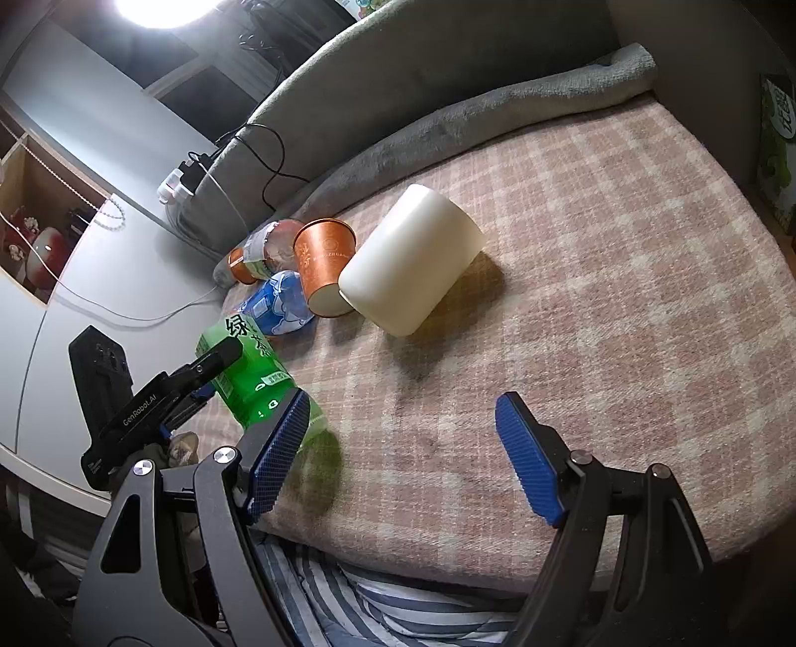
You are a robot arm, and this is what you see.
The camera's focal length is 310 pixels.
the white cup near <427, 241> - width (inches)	2.6
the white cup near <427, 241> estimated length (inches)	3.7
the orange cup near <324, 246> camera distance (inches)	11.2
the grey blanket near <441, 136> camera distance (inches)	11.9
